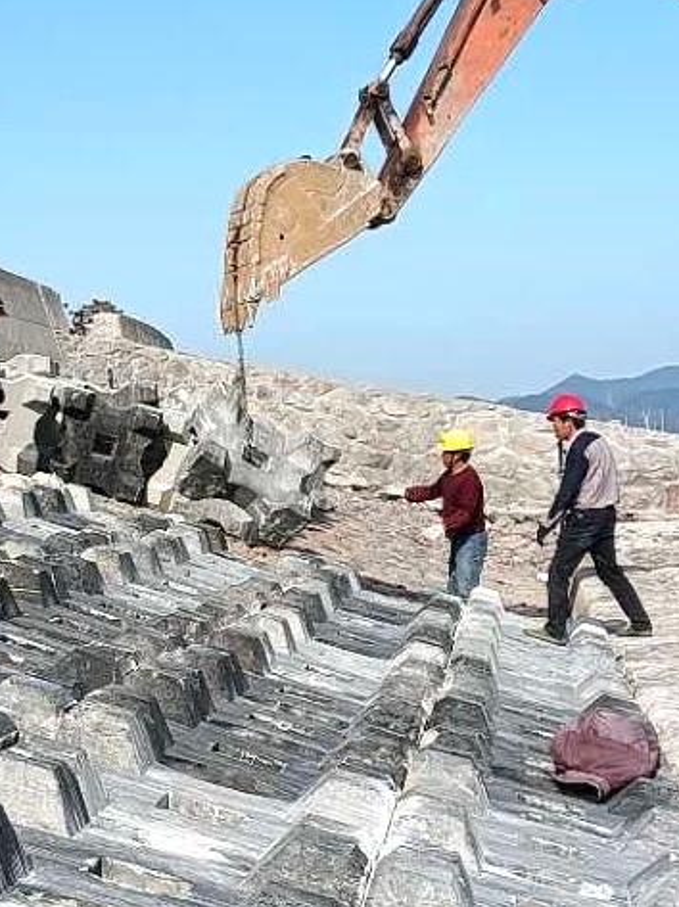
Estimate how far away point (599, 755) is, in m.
5.266
